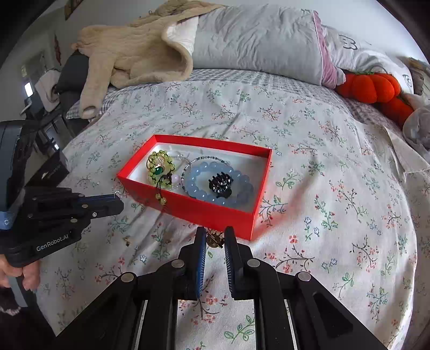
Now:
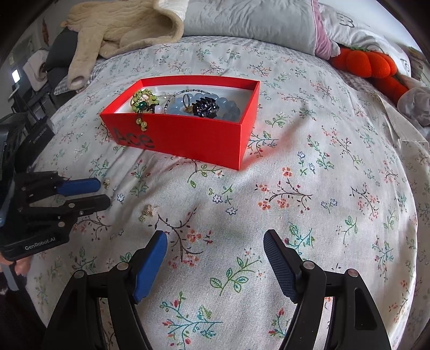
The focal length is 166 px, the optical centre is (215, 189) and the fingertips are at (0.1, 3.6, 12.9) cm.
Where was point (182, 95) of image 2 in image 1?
[197, 163]
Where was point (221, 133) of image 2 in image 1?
[236, 217]
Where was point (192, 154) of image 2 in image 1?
[208, 225]
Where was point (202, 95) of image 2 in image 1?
[218, 167]
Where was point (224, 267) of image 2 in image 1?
[235, 323]
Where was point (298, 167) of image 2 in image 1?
[304, 233]
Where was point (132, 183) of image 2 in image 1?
[153, 246]
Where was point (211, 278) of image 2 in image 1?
[225, 331]
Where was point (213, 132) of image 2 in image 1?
[229, 216]
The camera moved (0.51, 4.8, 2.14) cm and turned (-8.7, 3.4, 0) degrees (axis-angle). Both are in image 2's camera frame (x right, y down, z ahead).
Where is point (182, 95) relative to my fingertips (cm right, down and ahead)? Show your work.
Match in image 1: (197, 163)
Lens distortion: too large to triangulate
Estimated depth ≈ 17.0 cm
Right of the camera ≈ -4.0 cm
Down from the camera ≈ -11.1 cm
From the fingertips = (right, down, depth) - fingertips = (-4.0, -11.1, 17.0) - (0.1, 3.6, 12.9) = (-4.1, -14.7, 4.1) cm
Between the fingers? no
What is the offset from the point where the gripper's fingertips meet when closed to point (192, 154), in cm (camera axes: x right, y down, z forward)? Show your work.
Match in image 1: (208, 225)
Lens distortion: small
Corrected for the turn = (208, 225) rotated by (8.7, -3.4, 0) degrees = (198, 199)
Shift in y = 199 - 154 = 45 px
Pixels from centre = 199 - 189 = 10 px
Depth = (focal length · move down - pixels from centre · move ahead) / shift = (166 · 4.8 - 10 · 2.14) / 45 = (796.8 - 21.4) / 45 = 775.4 / 45 = 17.2 cm
Right of the camera = (x - centre x) · depth / focal length = (192 - 215) · 17.2 / 166 = -2.4 cm
Down from the camera = (y - centre y) · depth / focal length = (154 - 189) · 17.2 / 166 = -3.6 cm
From the fingertips = (right, down, depth) - fingertips = (-2.4, -3.6, 17.2) - (0.1, 3.6, 12.9) = (-2.5, -7.2, 4.3) cm
Between the fingers? no
